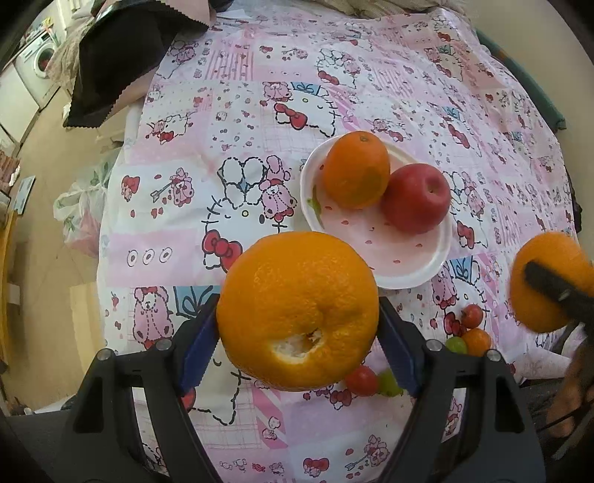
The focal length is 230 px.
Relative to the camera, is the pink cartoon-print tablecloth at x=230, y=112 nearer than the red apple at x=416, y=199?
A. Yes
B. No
B

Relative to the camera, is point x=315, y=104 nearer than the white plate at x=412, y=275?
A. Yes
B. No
B

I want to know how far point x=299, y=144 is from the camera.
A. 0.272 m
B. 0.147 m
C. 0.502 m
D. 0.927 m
A

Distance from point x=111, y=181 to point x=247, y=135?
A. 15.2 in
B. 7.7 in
B

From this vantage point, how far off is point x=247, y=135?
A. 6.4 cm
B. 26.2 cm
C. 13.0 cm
B

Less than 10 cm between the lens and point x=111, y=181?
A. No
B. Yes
A

